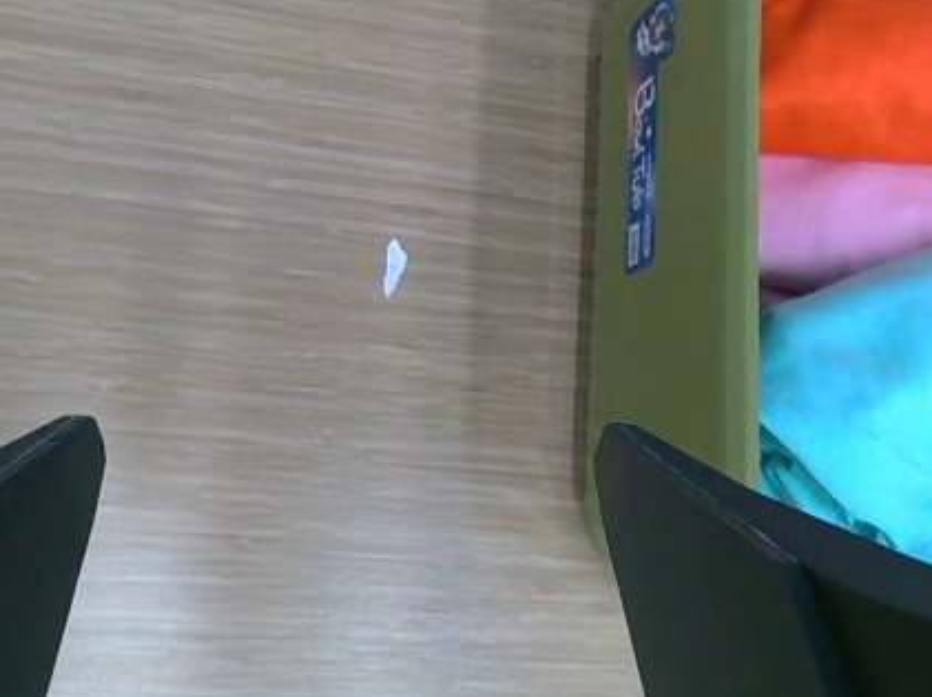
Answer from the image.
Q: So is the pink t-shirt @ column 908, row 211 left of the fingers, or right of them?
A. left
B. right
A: B
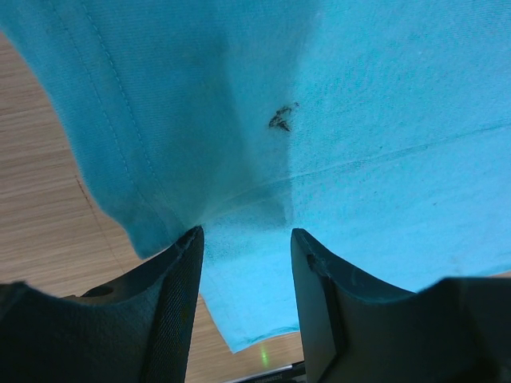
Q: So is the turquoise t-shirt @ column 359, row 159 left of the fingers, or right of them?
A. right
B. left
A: A
